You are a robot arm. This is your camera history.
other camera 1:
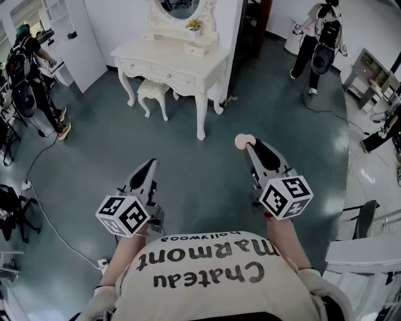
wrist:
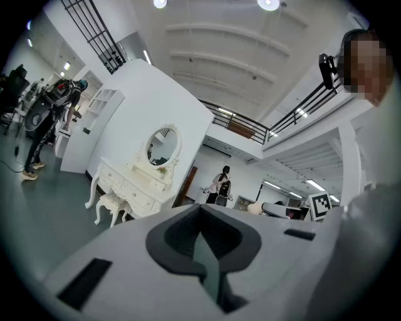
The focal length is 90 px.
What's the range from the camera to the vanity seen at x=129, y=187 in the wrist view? approx. 0.77 metres
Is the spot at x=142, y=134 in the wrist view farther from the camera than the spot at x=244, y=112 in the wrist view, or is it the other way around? the spot at x=244, y=112 in the wrist view
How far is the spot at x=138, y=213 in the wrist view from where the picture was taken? approx. 0.71 metres
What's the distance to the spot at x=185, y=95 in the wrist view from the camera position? approx. 1.52 metres
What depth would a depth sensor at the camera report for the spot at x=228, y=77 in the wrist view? approx. 3.98 metres
